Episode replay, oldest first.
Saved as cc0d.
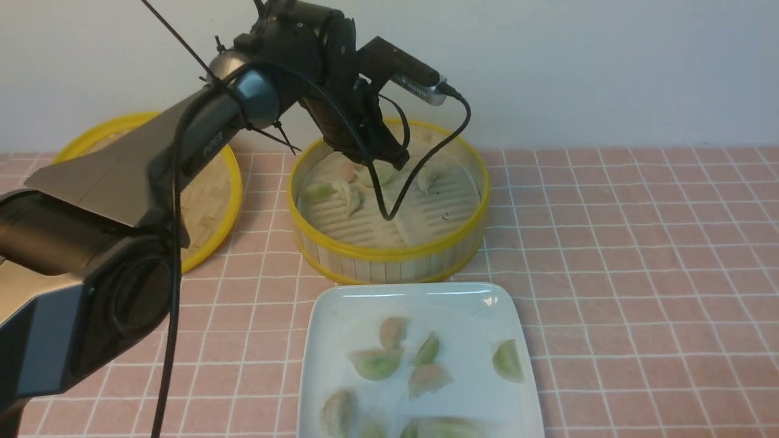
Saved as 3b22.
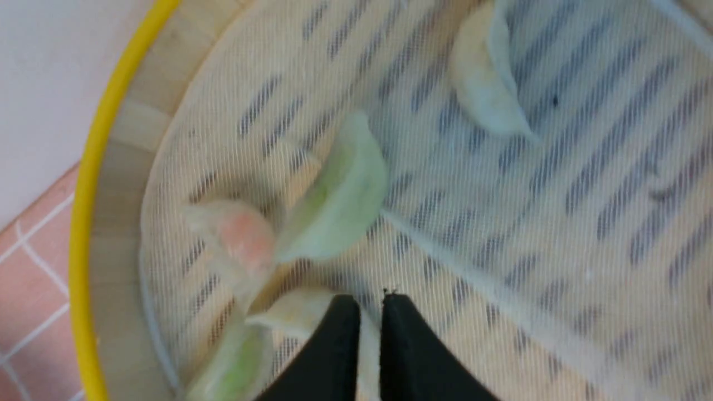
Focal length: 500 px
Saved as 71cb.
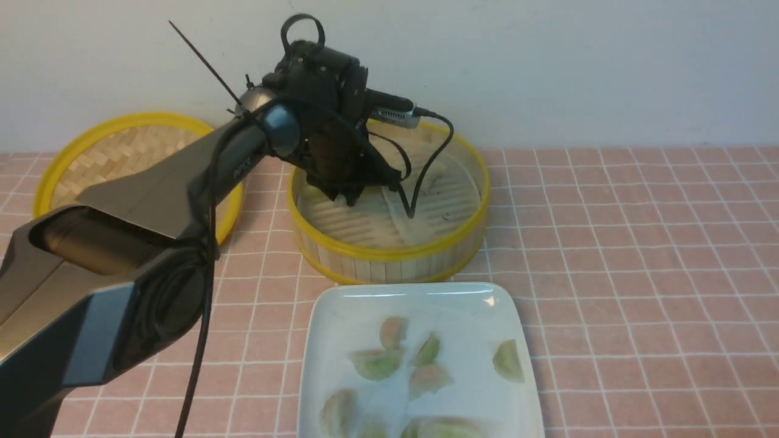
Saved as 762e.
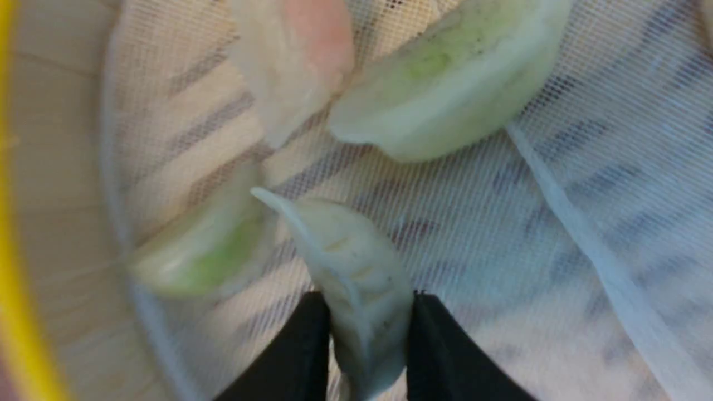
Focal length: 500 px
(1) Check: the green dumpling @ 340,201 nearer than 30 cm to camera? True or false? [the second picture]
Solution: True
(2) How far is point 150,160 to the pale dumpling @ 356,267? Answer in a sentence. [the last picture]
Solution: In the real scene, point 150,160 and the pale dumpling @ 356,267 are separated by 6.2 cm, point to point.
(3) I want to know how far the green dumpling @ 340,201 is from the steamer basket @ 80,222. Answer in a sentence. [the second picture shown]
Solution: The distance of the green dumpling @ 340,201 from the steamer basket @ 80,222 is about 8.7 cm.
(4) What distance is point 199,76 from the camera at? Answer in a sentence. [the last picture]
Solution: Point 199,76 lies at roughly 12.1 cm from the camera.
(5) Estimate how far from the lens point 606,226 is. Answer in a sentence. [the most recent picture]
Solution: From the lens, point 606,226 is about 12.0 cm away.
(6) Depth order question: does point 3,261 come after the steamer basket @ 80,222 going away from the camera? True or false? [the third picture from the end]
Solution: True
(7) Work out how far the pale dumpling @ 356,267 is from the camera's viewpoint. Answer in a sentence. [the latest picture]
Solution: Relative to the camera, the pale dumpling @ 356,267 sits at a depth of 10.3 cm.
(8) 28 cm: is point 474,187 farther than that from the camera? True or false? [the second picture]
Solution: False
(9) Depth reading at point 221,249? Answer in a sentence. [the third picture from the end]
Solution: The distance from the camera to point 221,249 is 17.8 cm.
